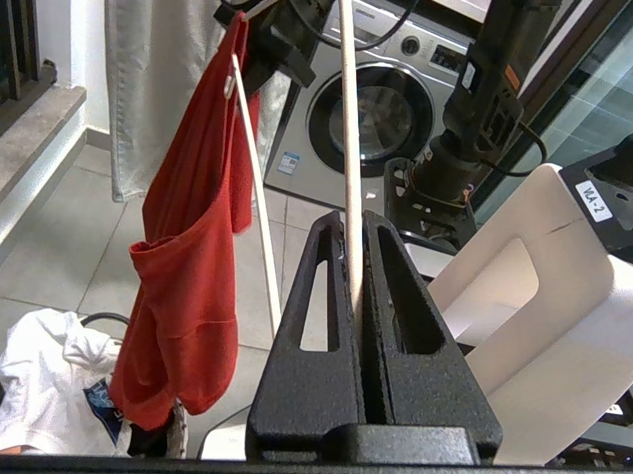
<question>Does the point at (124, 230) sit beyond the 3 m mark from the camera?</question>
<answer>No.</answer>
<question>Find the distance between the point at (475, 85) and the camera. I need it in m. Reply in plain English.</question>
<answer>The estimated depth of the point at (475, 85) from the camera is 0.6 m.</answer>
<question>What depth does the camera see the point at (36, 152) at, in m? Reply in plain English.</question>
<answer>The camera sees the point at (36, 152) at a depth of 1.2 m.</answer>
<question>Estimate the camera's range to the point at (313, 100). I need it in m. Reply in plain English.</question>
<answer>Along the camera's viewing axis, the point at (313, 100) is 1.6 m out.</answer>
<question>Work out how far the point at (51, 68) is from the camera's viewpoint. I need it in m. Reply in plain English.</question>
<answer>The photo places the point at (51, 68) at a depth of 1.4 m.</answer>
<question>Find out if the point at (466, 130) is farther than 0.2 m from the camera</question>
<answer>Yes.</answer>
